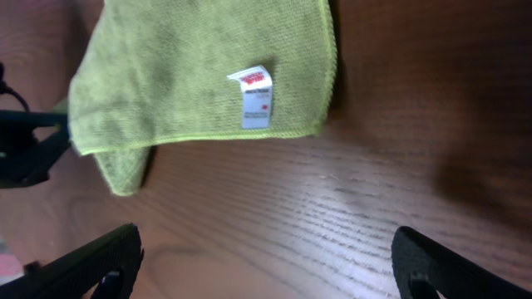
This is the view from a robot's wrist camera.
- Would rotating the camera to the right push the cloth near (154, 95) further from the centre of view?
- Yes.
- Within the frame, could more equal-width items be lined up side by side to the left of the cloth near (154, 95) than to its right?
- No.
